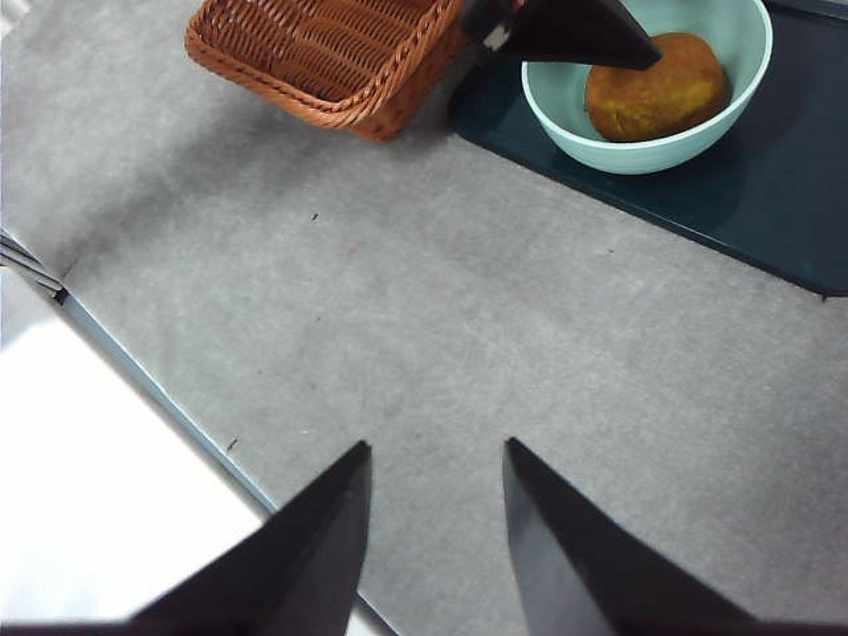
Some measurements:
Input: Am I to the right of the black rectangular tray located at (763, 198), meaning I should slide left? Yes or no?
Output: no
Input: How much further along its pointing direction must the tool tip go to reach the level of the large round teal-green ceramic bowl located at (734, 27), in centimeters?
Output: 23.8
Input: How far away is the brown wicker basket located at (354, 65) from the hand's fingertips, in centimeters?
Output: 38.5
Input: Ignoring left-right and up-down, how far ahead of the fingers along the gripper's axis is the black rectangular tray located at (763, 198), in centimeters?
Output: 21.0
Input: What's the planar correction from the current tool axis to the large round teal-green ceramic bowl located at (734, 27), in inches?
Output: 6.1 right; 3.9 up
